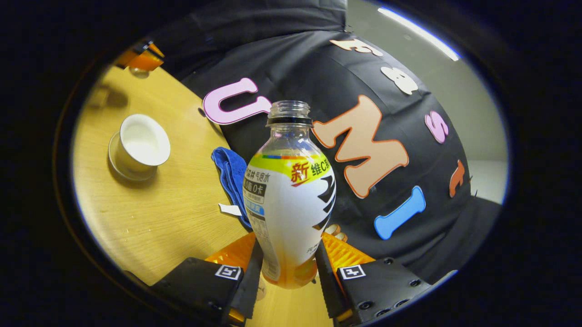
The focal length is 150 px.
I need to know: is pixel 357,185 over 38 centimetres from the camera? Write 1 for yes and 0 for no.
1
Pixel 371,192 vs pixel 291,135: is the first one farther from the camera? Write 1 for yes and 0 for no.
1
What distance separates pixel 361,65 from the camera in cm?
Pixel 361,65 is at a depth of 61.1 centimetres.
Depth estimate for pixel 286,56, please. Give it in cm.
The estimated depth of pixel 286,56 from the camera is 67.0 centimetres.
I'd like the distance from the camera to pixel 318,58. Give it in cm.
Looking through the camera, pixel 318,58 is about 65.2 centimetres away.
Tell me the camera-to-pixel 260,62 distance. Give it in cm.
The distance between the lens and pixel 260,62 is 66.4 centimetres.
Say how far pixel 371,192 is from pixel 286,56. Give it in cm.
The distance of pixel 371,192 from pixel 286,56 is about 100.3 centimetres.
